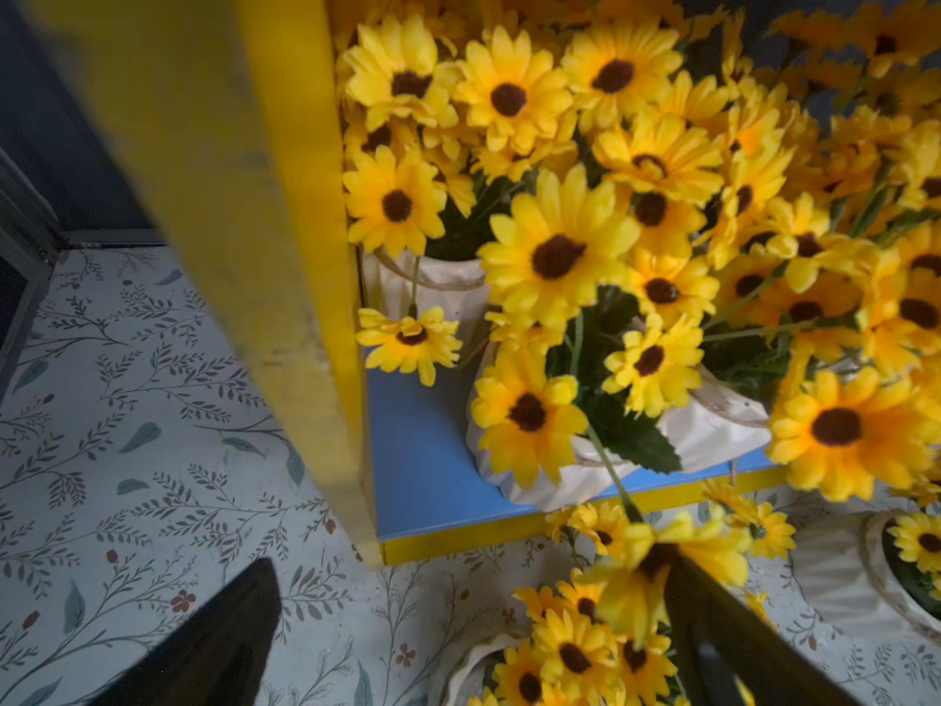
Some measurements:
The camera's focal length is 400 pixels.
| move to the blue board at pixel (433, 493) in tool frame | 0.020 m left; 0.073 m down; 0.097 m forward |
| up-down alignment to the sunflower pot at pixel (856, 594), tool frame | 0.220 m down |
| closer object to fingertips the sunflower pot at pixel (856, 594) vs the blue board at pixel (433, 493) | blue board |
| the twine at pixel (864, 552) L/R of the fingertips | right |
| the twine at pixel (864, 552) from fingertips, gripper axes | 0.318 m right; 0.190 m down; 0.153 m forward |
